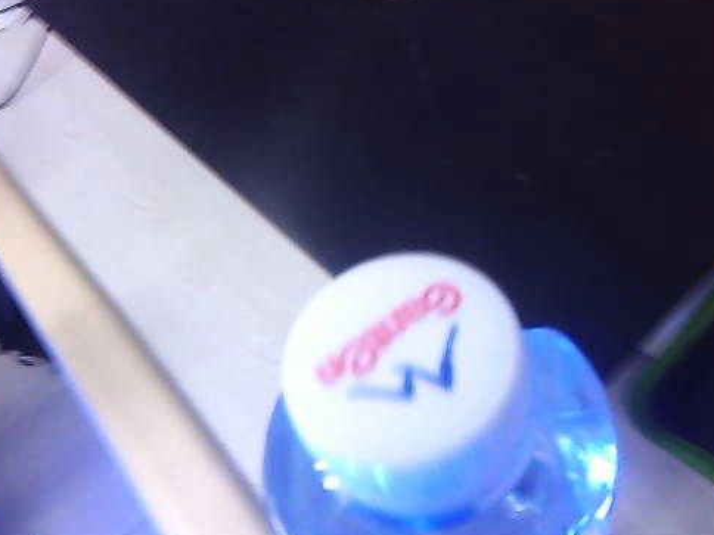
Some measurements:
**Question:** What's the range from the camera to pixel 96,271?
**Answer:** Approximately 36.1cm.

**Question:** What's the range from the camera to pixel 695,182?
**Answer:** Approximately 19.8cm.

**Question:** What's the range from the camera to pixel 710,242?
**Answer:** Approximately 18.9cm.

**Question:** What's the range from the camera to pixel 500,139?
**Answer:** Approximately 22.5cm.

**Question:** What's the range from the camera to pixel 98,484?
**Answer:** Approximately 128.5cm.

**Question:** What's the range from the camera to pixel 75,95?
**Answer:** Approximately 46.3cm.

